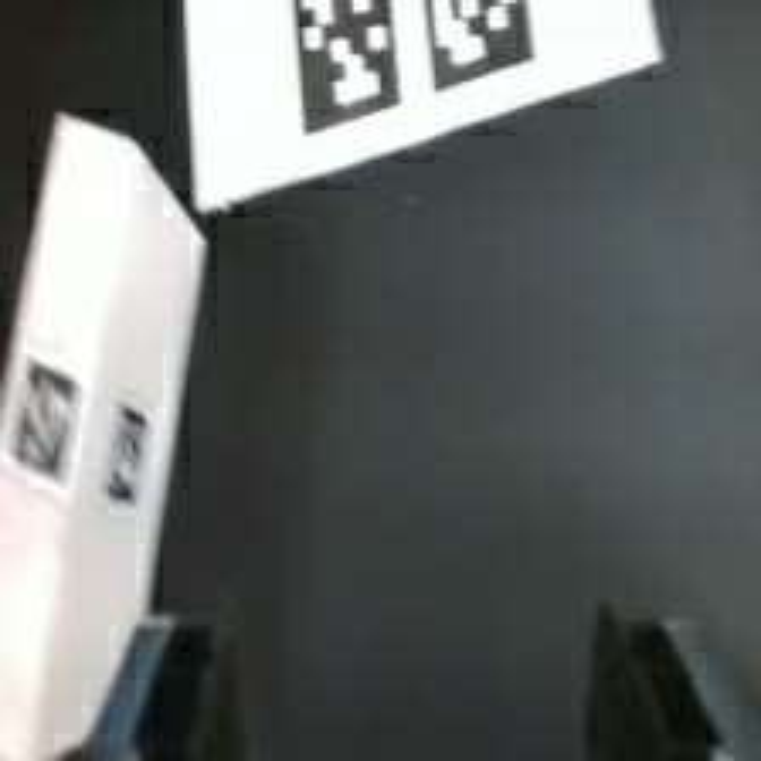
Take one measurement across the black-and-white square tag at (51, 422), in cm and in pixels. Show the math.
True span ~ 2.1 cm
Opposite edges: (17, 419), (78, 426)
Span in pixels = sqrt((78 - 17)**2 + (426 - 419)**2) = 61 px
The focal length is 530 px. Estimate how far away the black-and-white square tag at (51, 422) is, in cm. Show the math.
Depth = focal length * true span / span in pixels = 530 * 2.1 / 61 = 18.2 cm
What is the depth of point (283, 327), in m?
0.235
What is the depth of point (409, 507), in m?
0.221
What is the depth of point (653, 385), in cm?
21.7
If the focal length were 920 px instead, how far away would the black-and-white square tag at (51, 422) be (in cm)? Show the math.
Depth = focal length * true span / span in pixels = 920 * 2.1 / 61 = 31.7 cm
